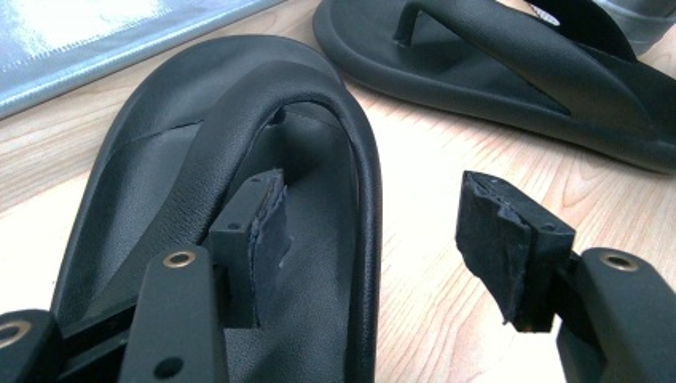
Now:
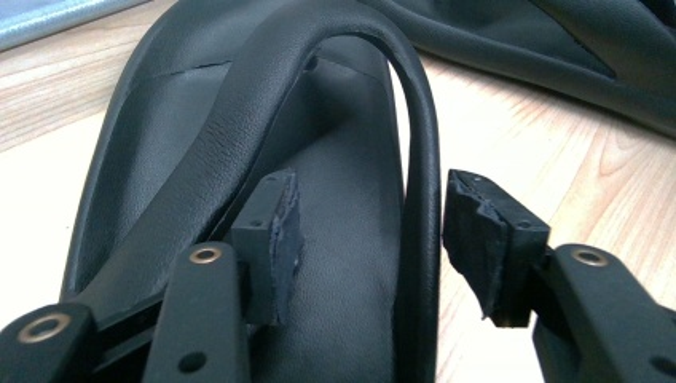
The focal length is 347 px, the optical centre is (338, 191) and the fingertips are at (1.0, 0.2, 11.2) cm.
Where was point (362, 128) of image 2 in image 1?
[325, 178]
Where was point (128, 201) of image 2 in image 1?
[106, 260]
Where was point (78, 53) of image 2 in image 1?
[69, 117]
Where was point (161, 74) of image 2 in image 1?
[141, 137]
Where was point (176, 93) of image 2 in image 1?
[153, 154]
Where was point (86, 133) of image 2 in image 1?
[71, 198]
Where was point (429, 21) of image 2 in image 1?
[393, 70]
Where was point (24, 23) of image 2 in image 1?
[20, 94]
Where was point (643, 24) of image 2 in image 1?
[586, 68]
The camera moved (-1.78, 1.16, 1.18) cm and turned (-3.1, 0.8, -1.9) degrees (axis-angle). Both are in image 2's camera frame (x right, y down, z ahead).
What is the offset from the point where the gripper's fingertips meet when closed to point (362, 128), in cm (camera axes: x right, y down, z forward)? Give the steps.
Same point in image 1: (325, 178)
Lens distortion: small
With the camera's turn undone = (325, 178) rotated by (3.1, -0.8, 1.9) degrees = (321, 159)
Disparity in x = 321 − 362 = -41 px
Pixels from centre = 321 − 338 = -17 px
Depth = (focal length × move right − pixels from centre × move ahead) / disparity = (347 × (-1.78) − (-17) × 1.18) / (-41) = (-617.66 − (-20.06)) / (-41) = -597.6 / (-41) = 14.6 cm
Right of the camera = (x − centre x) × depth / focal length = (362 − 338) × 14.6 / 347 = 1.0 cm
Down from the camera = (y − centre y) × depth / focal length = (128 − 191) × 14.6 / 347 = -2.7 cm
From the fingertips = (right, down, depth) − fingertips = (1.0, -2.7, 14.6) − (1.0, 0.2, 11.2) = (0.0, -2.9, 3.4) cm
Between the fingers? no
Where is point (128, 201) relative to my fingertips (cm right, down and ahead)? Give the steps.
Same point in image 1: (106, 260)
Lens distortion: small
With the camera's turn undone = (106, 260) rotated by (3.1, -0.8, 1.9) degrees = (99, 233)
Disparity in y = 233 − 201 = 32 px
Pixels from centre = 233 − 191 = 42 px
Depth = (focal length × move down − pixels from centre × move ahead) / disparity = (347 × 1.16 − 42 × 1.18) / 32 = (402.52 − 49.56) / 32 = 352.96 / 32 = 11.0 cm
Right of the camera = (x − centre x) × depth / focal length = (128 − 338) × 11.0 / 347 = -6.7 cm
Down from the camera = (y − centre y) × depth / focal length = (201 − 191) × 11.0 / 347 = 0.3 cm
From the fingertips = (right, down, depth) − fingertips = (-6.7, 0.3, 11.0) − (1.0, 0.2, 11.2) = (-7.7, 0.1, -0.2) cm
Between the fingers? no
